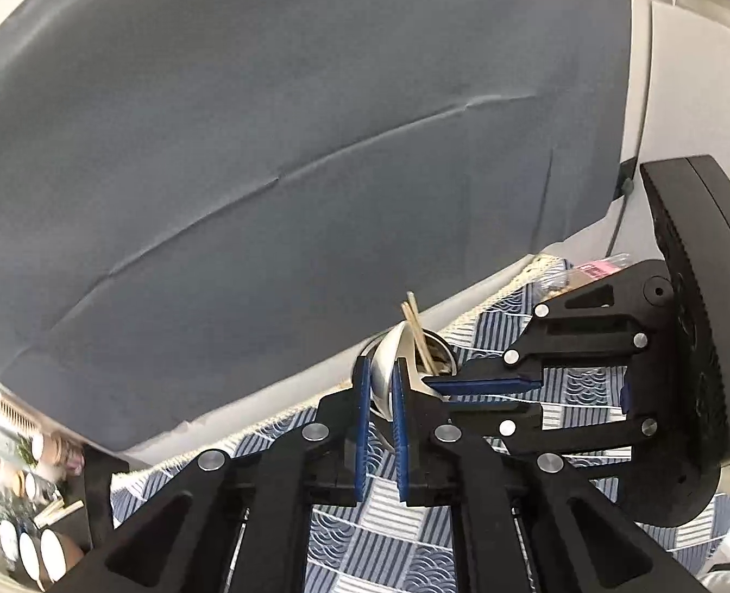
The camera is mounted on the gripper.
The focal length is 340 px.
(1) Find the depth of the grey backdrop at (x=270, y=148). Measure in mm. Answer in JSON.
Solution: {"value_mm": 266}
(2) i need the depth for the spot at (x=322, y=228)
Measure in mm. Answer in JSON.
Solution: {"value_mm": 346}
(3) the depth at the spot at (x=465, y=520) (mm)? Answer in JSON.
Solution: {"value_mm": 54}
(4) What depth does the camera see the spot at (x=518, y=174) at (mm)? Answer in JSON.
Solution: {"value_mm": 396}
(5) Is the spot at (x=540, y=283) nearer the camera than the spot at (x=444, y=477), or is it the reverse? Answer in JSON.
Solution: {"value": "spot at (x=444, y=477)"}
